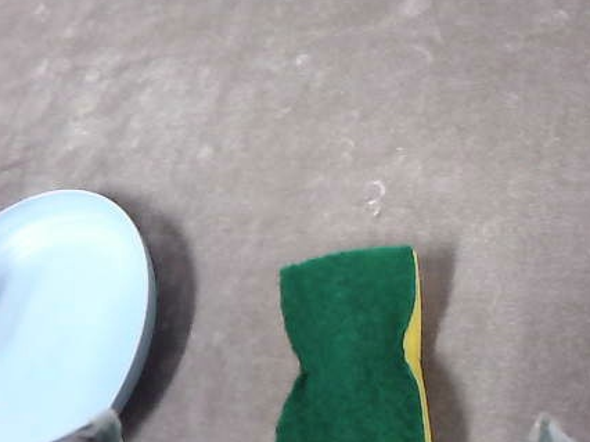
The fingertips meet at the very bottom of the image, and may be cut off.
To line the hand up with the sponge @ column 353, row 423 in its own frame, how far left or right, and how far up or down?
You'd move 10 mm to the right and 62 mm down.

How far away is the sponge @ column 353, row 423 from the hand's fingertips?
Distance is 123 mm.

